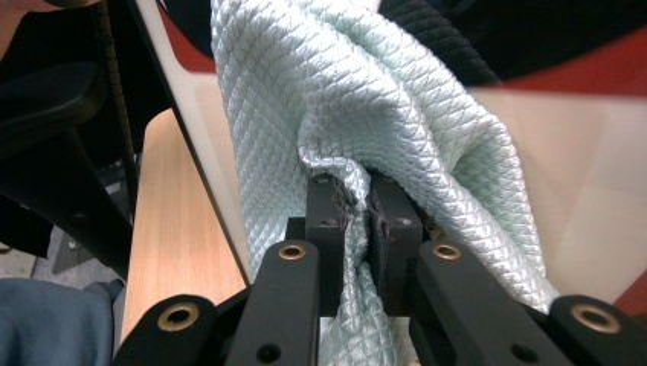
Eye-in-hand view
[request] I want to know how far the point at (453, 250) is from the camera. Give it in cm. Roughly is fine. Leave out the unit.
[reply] 7
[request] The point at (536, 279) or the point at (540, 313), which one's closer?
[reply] point at (540, 313)
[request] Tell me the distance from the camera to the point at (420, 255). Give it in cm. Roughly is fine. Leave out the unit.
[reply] 7
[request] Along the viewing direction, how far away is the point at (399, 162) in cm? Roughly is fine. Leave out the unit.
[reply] 9
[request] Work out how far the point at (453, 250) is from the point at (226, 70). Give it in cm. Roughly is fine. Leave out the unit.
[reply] 7
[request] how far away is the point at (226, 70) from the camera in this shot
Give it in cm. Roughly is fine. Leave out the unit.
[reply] 8
